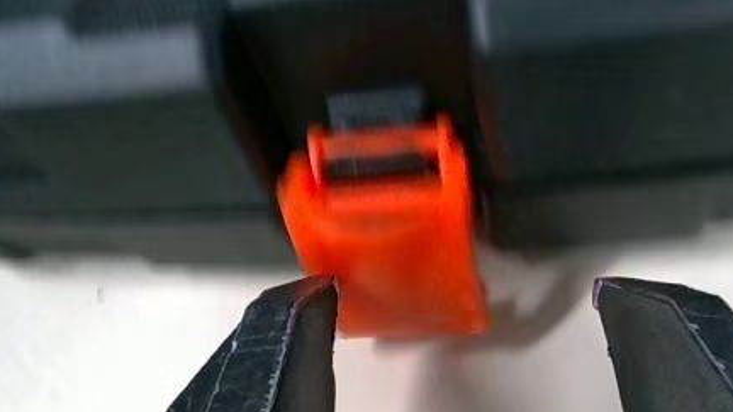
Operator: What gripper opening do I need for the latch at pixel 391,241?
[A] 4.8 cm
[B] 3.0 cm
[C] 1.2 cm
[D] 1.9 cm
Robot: [B] 3.0 cm
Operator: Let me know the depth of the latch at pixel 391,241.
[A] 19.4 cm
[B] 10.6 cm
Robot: [B] 10.6 cm
